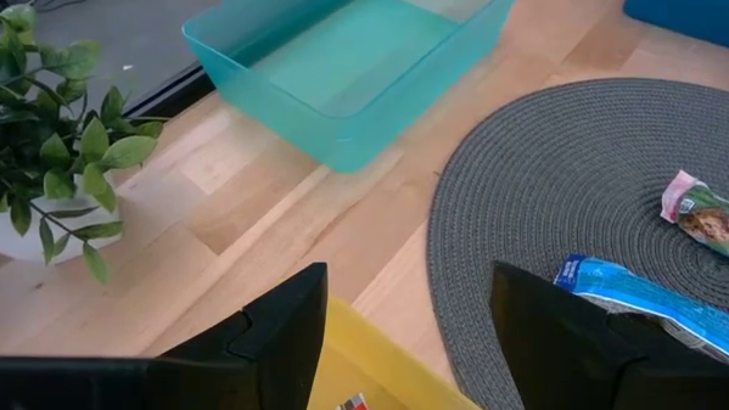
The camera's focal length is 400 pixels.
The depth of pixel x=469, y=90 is 36.1 cm.
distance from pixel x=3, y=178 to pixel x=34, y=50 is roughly 7.3 cm
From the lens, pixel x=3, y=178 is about 20.5 cm away.
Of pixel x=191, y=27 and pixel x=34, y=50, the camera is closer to pixel x=34, y=50.
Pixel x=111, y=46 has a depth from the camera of 203.8 cm.
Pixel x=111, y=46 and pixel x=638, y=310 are 251.2 cm apart.
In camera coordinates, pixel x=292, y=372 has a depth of 7.5 cm.
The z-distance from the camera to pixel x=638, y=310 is 20.7 cm.
